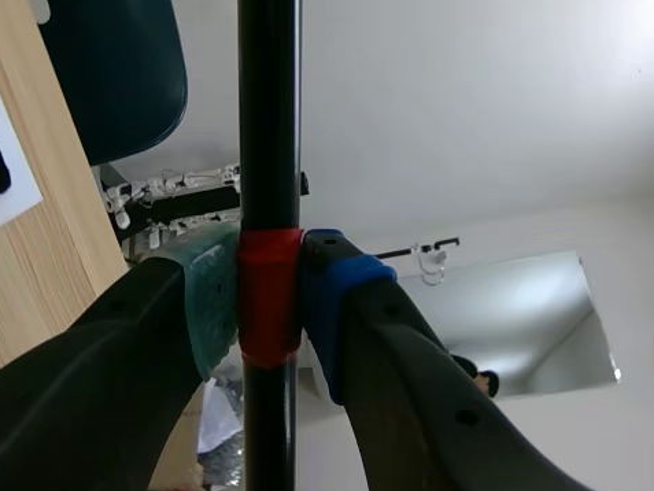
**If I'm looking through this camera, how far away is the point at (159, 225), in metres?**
2.039

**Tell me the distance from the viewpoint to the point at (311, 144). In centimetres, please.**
177.6

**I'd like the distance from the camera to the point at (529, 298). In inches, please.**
91.5

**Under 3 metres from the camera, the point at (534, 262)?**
Yes

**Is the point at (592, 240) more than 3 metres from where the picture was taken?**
No

